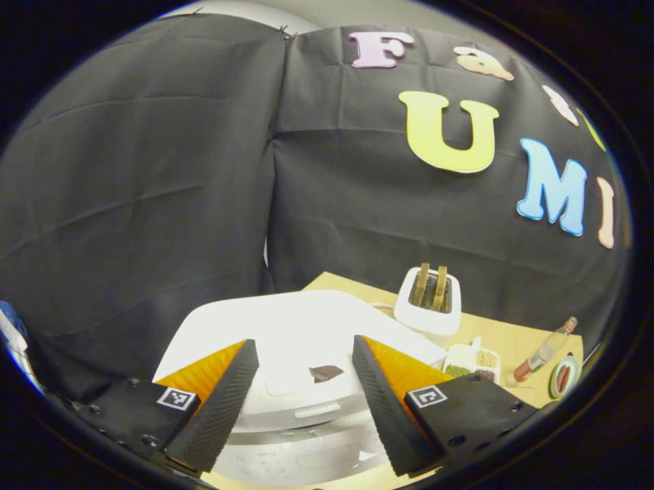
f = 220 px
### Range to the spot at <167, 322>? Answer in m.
0.527

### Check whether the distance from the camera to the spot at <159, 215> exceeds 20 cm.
yes

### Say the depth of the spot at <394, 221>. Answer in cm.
62.5

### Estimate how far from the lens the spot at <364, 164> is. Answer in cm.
60.2

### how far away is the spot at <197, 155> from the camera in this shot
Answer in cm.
48.7

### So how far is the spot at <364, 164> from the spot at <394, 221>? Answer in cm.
21.2

